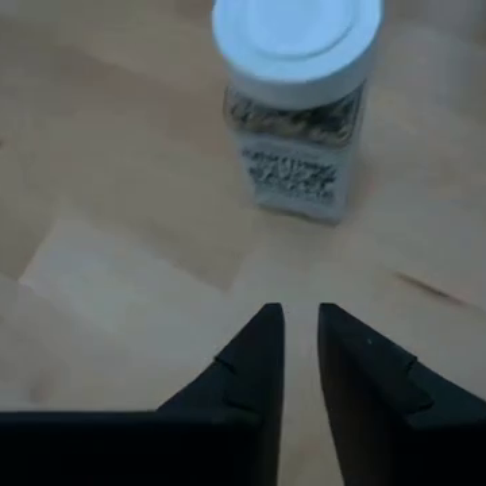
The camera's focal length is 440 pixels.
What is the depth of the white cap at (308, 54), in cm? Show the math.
Real span ≈ 4.2 cm
Edge pixels: (222, 54), (371, 54)
Apparent span = 371 - 222 = 149 px
Depth = focal length × real span / apparent span = 440 × 4.2 / 149 = 12.4 cm
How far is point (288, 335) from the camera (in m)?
0.199
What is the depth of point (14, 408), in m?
0.205
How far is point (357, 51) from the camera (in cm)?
11.9
